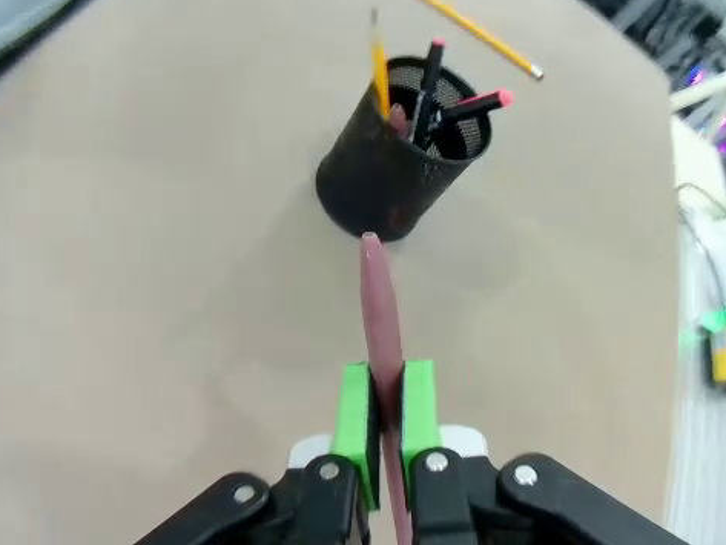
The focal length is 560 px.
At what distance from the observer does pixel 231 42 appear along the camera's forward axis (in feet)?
1.349

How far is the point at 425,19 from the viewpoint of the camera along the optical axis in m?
0.527

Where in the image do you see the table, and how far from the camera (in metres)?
(77,330), 0.283 metres

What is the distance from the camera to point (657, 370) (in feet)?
1.473

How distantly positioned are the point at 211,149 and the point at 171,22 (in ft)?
0.420

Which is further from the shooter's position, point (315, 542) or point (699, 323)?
point (699, 323)

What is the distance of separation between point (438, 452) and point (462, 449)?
11 mm

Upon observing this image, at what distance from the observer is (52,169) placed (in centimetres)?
31.2

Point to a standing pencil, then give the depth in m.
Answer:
(379, 77), 0.301 m

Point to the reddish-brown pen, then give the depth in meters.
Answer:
(379, 309), 0.139 meters

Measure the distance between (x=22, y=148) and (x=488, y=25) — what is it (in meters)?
0.487

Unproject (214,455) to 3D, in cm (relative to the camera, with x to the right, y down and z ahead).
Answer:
(-8.2, 10.0, 28.7)

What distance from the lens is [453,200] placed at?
1.424 ft

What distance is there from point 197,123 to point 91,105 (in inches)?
3.04

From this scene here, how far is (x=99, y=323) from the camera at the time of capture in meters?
0.290

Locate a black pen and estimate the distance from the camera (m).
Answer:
(467, 109), 0.329 m

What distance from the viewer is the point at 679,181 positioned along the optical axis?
100.7 cm

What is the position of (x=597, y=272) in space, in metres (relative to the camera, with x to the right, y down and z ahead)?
(0.209, 0.001, 0.469)

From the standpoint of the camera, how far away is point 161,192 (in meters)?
0.338

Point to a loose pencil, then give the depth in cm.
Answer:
[473, 28], 54.6 cm

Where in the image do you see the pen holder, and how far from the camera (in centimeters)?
(393, 186), 33.4 centimeters

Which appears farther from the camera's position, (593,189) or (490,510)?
(593,189)
